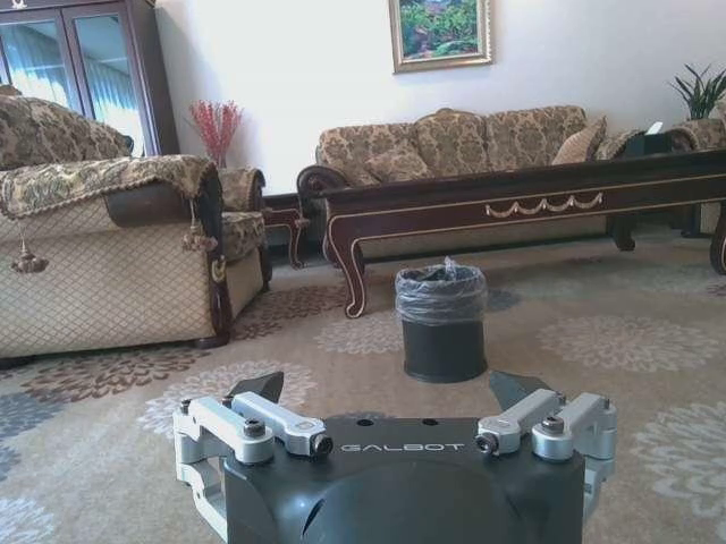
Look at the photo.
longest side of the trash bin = 33 cm
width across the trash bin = 20 cm
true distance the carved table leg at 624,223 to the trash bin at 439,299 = 180 cm
